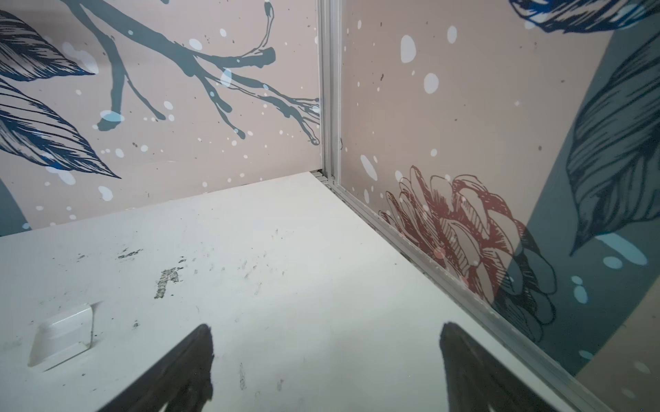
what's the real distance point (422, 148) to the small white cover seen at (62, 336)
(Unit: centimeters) The segment joining point (422, 148) and the small white cover seen at (62, 336) has a length of 45.7 centimeters.
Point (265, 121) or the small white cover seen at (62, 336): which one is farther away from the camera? Of point (265, 121) and the small white cover seen at (62, 336), the camera is farther from point (265, 121).
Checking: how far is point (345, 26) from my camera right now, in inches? The distance from the camera to point (345, 26) is 17.3 inches.
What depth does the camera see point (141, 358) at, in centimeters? Looking through the camera, point (141, 358) is about 20.8 centimeters away.
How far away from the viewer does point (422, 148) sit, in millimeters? Point (422, 148) lies at roughly 340 millimeters from the camera.
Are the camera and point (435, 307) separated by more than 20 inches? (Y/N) N
